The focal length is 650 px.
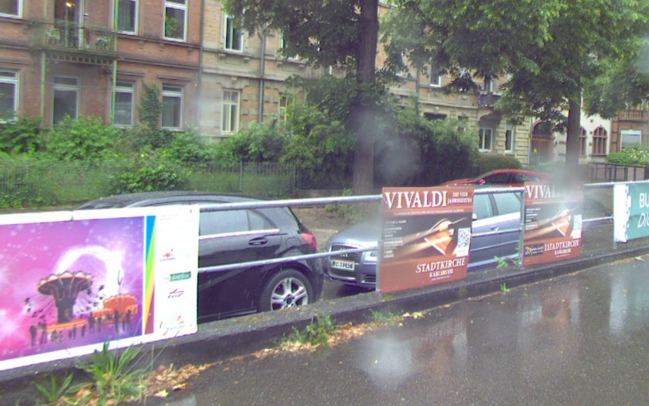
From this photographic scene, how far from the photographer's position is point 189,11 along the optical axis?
88.5 feet

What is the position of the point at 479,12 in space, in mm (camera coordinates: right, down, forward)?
(2879, -3407, 11650)

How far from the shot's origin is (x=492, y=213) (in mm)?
9694

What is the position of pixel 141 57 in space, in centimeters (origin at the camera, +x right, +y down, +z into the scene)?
(-723, -560, 2590)

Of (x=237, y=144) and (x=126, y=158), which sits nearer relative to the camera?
(x=126, y=158)

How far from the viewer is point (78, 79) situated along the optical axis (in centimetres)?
2467

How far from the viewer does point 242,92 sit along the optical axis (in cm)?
2901

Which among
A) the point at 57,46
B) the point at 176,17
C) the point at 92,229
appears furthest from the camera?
the point at 176,17

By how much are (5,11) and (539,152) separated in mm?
33329

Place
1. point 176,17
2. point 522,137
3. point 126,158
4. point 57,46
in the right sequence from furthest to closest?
1. point 522,137
2. point 176,17
3. point 57,46
4. point 126,158

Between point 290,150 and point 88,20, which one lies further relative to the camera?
point 88,20

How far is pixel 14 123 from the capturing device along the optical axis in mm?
23239

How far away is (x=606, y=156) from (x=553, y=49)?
38.9m

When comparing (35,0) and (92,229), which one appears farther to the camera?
(35,0)

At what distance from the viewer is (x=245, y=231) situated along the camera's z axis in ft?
21.9

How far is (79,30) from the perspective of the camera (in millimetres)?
24562

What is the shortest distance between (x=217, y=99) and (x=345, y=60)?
1223 centimetres

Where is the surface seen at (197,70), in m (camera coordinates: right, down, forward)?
(-5.35, -5.39, 27.44)

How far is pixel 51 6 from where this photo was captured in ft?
90.8

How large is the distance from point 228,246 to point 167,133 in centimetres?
2129

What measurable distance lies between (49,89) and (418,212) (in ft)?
71.2

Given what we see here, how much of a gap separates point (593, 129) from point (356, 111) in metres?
38.1

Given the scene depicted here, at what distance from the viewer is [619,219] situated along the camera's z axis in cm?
774
